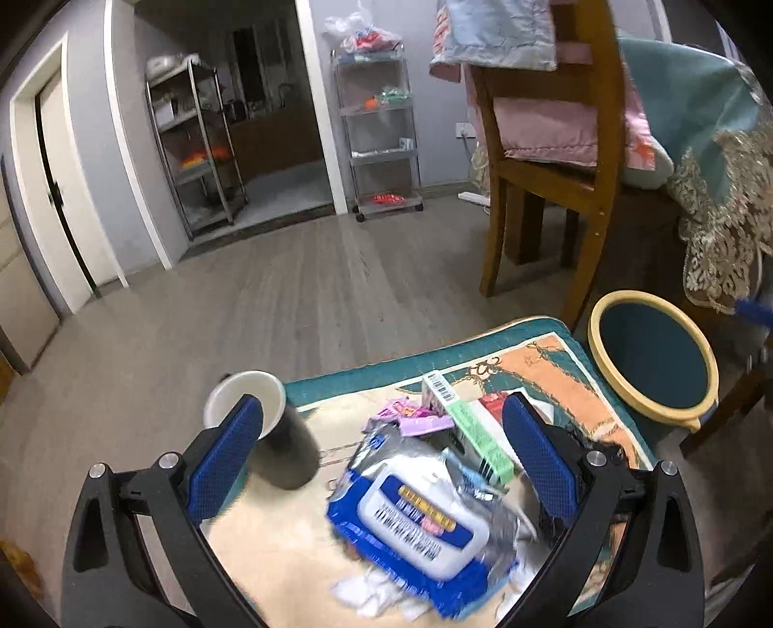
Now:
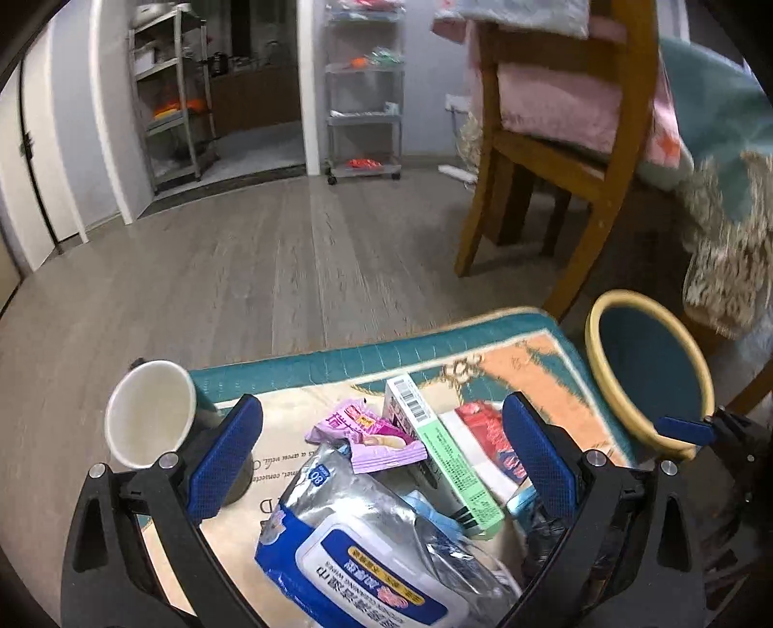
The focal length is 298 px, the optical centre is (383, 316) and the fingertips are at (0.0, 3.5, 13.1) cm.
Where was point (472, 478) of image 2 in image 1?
[488, 438]
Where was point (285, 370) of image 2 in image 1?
[343, 381]
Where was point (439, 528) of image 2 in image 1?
[465, 475]
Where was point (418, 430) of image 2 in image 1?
[447, 408]
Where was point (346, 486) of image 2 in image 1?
[396, 446]
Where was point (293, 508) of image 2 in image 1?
[358, 468]
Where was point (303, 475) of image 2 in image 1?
[365, 444]
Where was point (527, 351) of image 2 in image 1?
[537, 350]
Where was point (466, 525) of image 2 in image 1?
[487, 477]
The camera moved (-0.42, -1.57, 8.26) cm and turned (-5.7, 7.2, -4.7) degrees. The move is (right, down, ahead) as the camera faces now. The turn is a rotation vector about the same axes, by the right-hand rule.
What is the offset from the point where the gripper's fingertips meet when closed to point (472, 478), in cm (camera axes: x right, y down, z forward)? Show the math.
Match in image 1: (488, 438)
Lens distortion: too large to triangulate
Depth ≈ 15.9 cm
Right of the camera ≈ 5.5 cm
Down from the camera ≈ 10.0 cm
From the fingertips = (right, down, depth) − fingertips = (5.5, 10.0, 15.9) − (0.0, 3.5, 13.1) = (5.5, 6.5, 2.8) cm
Would closing now pinch that exact spot? no
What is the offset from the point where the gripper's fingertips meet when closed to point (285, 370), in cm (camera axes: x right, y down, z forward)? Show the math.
Match in image 1: (343, 381)
Lens distortion: too large to triangulate
Depth ≈ 28.9 cm
Right of the camera ≈ -9.9 cm
Down from the camera ≈ 5.5 cm
From the fingertips = (right, down, depth) − fingertips = (-9.9, 5.5, 28.9) − (0.0, 3.5, 13.1) = (-9.9, 2.0, 15.8) cm
Would closing now pinch that exact spot? no
